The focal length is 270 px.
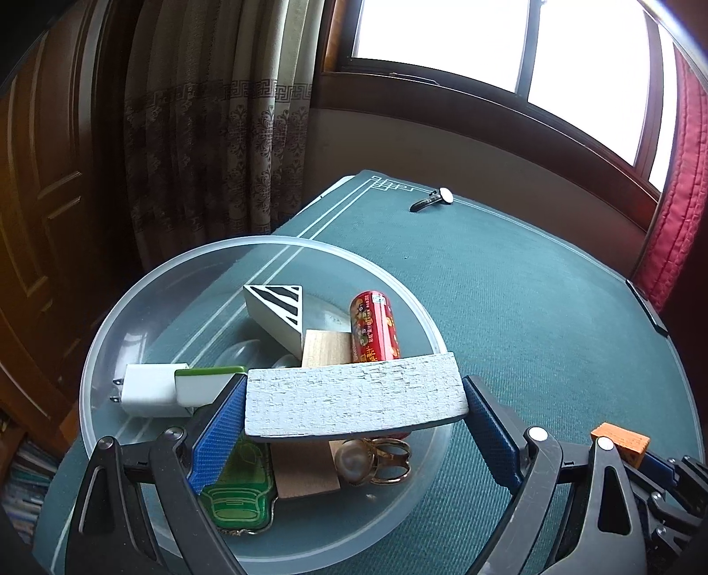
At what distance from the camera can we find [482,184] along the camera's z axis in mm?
598

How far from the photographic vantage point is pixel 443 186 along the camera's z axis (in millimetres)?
638

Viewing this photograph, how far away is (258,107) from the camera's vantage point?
50.6 centimetres

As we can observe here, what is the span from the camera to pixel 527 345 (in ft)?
0.68

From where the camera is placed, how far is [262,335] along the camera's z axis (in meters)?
0.18

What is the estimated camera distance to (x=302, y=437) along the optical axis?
90 mm

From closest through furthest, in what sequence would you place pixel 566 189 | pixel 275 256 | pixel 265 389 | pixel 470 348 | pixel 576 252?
pixel 265 389 → pixel 470 348 → pixel 275 256 → pixel 576 252 → pixel 566 189

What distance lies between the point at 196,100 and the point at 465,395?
32.22 inches

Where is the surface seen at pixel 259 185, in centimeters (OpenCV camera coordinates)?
(-24.4, -29.3, 63.4)

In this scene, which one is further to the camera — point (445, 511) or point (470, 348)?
point (470, 348)

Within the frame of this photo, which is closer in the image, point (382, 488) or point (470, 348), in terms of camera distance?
point (382, 488)

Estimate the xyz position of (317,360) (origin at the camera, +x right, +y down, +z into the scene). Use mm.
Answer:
(-21, 36, 156)

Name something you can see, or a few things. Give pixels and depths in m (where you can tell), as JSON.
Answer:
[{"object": "gold ring", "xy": [376, 456]}, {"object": "green-topped tile", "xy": [202, 383], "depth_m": 0.113}, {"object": "black-striped white wedge", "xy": [277, 312], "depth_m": 0.159}, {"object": "clear plastic bowl", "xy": [146, 283]}, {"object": "flat grey-white arched block", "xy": [354, 398], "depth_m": 0.099}, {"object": "green felt table", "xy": [509, 288], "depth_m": 0.269}]

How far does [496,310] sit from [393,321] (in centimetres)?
13.2

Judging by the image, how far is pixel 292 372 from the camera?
4.22 inches

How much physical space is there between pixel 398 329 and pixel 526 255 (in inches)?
11.30

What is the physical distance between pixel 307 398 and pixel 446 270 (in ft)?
0.73

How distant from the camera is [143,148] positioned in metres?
0.51
